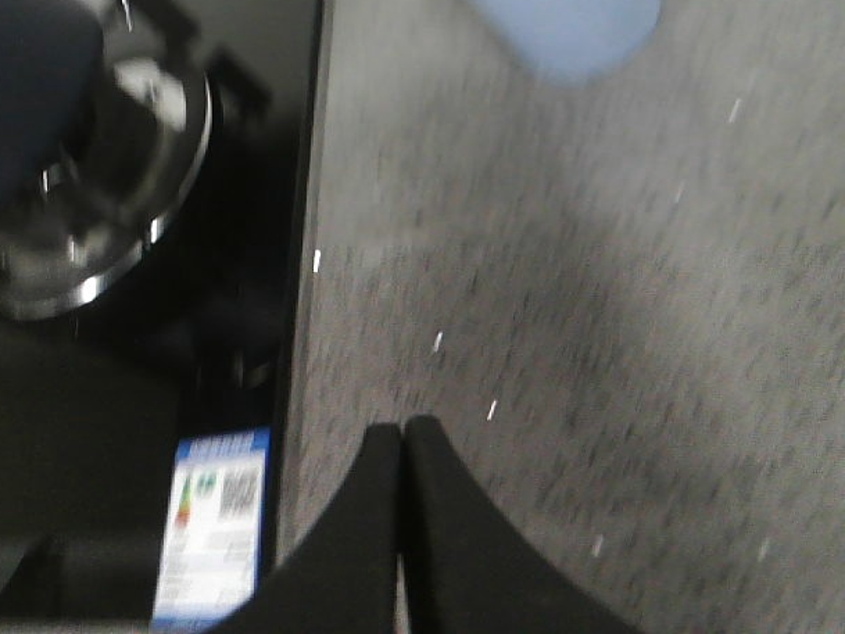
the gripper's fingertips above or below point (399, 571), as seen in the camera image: Above
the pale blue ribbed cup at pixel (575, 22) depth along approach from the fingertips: 14.9 centimeters
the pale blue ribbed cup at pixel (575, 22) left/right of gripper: Right
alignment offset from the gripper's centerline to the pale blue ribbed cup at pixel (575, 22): Right by 5.9 centimeters, up by 7.3 centimeters
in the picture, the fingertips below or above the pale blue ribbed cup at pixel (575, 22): Below
